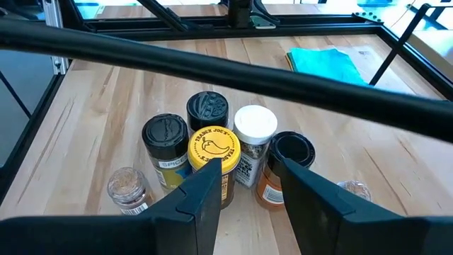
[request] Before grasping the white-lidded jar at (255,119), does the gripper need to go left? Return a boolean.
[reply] false
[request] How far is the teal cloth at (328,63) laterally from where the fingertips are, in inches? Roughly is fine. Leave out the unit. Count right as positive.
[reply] 7
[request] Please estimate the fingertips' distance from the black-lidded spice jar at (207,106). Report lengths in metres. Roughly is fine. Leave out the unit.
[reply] 0.14
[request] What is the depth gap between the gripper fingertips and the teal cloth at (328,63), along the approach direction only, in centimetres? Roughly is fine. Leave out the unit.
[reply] 39
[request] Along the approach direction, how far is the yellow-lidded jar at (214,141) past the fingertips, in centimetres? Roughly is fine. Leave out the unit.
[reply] 10
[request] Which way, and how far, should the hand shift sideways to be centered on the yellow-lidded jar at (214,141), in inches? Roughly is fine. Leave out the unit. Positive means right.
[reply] -1
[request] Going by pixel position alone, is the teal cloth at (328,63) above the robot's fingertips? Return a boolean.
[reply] true
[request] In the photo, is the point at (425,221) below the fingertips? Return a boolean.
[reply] true
